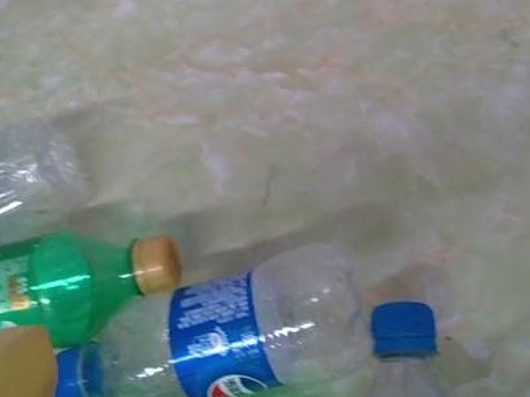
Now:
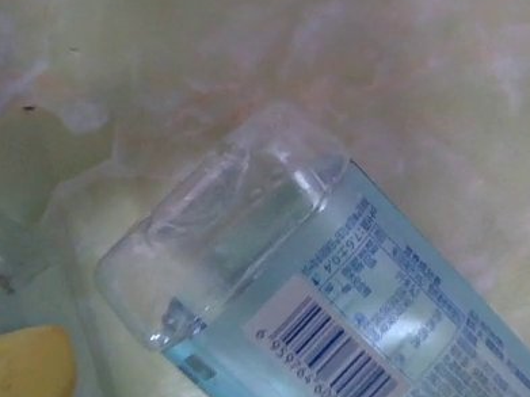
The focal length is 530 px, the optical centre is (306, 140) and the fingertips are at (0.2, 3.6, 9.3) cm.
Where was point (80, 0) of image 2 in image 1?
[482, 287]
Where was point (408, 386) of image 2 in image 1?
out of view
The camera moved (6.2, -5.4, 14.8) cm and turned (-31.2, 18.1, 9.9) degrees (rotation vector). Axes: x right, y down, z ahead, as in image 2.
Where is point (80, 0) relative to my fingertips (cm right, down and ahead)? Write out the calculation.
In image 1: (482, 287)
Lens distortion: small
Corrected for the turn = (482, 287) rotated by (31.2, -18.1, -9.9) degrees = (303, -27)
Shift in x = 303 - 80 = 223 px
Pixels from centre = 303 - 306 = -3 px
Depth = (focal length * move right - pixels from centre * move ahead) / shift = (530 * 6.2 - (-3) * 14.8) / 223 = (3286 - (-44.4)) / 223 = 3330.4 / 223 = 14.9 cm
Right of the camera = (x - centre x) * depth / focal length = (80 - 306) * 14.9 / 530 = -6.4 cm
Down from the camera = (y - centre y) * depth / focal length = (0 - 140) * 14.9 / 530 = -3.9 cm
Offset = (right, down, depth) - fingertips = (-6.4, -3.9, 14.9) - (0.2, 3.6, 9.3) = (-6.6, -7.5, 5.6) cm
Would the fingertips close on that exact spot? no
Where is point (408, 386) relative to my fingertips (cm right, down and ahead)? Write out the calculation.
In image 1: out of view, so can't triangulate
Depth ~ 10.1 cm
Right of the camera = (x - centre x) * depth / focal length = (408 - 306) * 10.1 / 530 = 1.9 cm
Down from the camera = (y - centre y) * depth / focal length = (386 - 140) * 10.1 / 530 = 4.7 cm
Offset = (right, down, depth) - fingertips = (1.9, 4.7, 10.1) - (0.2, 3.6, 9.3) = (1.7, 1.1, 0.8) cm
Would the fingertips close on that exact spot? maybe
